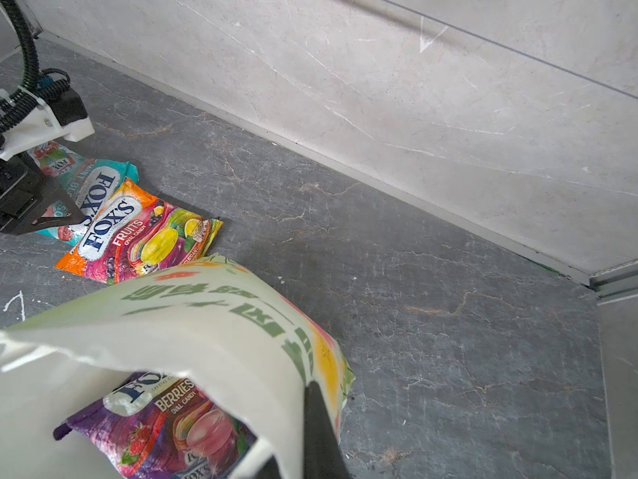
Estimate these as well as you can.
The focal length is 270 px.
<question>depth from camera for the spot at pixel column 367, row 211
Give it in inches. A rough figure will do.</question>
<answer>about 17in</answer>
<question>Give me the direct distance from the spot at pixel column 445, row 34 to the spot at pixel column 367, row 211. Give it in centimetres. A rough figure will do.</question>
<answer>about 23cm</answer>
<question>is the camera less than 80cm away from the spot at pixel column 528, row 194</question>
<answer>yep</answer>
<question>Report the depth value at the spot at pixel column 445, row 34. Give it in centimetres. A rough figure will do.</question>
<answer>about 30cm</answer>
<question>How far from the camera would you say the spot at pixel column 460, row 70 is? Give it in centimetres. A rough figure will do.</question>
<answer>about 32cm</answer>
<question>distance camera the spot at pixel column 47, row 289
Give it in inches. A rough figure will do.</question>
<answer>about 13in</answer>
